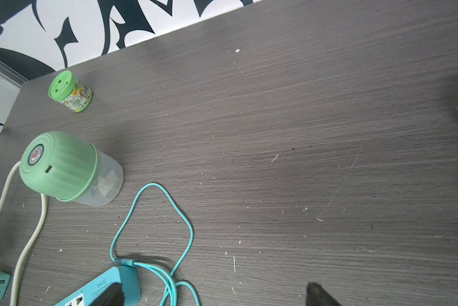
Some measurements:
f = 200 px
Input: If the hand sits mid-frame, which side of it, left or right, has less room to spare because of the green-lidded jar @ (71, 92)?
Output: left
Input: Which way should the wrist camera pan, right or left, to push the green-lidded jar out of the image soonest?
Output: right
